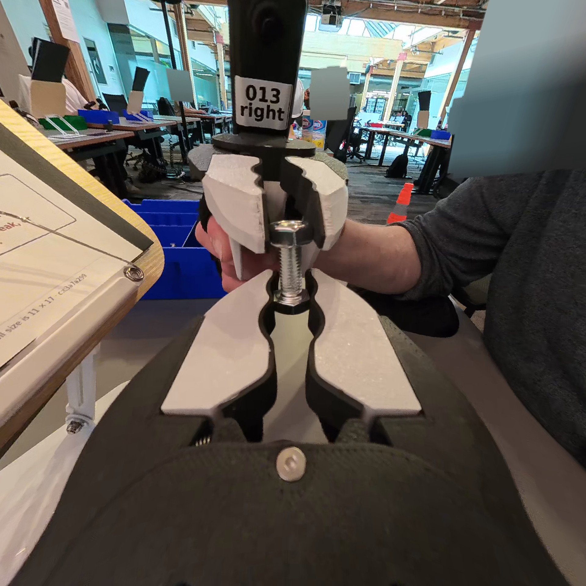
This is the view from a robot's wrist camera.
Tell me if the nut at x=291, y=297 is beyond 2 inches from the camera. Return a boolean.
true
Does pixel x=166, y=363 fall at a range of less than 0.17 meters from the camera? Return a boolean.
true
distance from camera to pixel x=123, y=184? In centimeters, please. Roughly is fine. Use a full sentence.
From where the picture was taken, pixel x=123, y=184 is about 278 centimeters away.
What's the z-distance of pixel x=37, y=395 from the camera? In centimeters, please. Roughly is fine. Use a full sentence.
The camera is separated from pixel x=37, y=395 by 11 centimeters.
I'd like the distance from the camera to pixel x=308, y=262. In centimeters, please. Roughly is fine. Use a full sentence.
The distance between the lens and pixel x=308, y=262 is 14 centimeters.
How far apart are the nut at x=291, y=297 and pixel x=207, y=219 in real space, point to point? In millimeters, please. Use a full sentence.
The distance of the nut at x=291, y=297 from pixel x=207, y=219 is about 91 millimeters.
